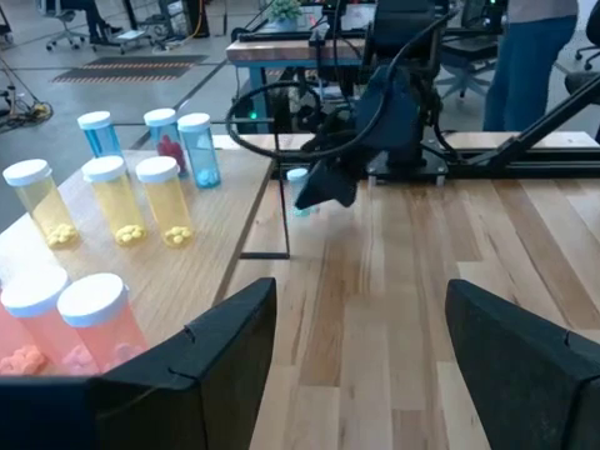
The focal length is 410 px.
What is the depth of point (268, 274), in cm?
48.3
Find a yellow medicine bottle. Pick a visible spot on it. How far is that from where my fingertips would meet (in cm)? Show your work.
Where the fingertips would meet: at (370, 299), depth ≈ 11.0 cm
Yellow medicine bottle: at (103, 169), depth ≈ 27.2 cm
Ahead = object depth − fingertip depth = 27.2 − 11.0 = 16.2 cm
Right of the fingertips ≈ -16.5 cm
Down from the fingertips ≈ -5.9 cm
Straight-line distance = √(ahead² + right² + down²) = √(16.2² + (-16.5)² + (-5.9)²) = 23.9 cm
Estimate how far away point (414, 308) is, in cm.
43.0
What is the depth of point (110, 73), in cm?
418.6
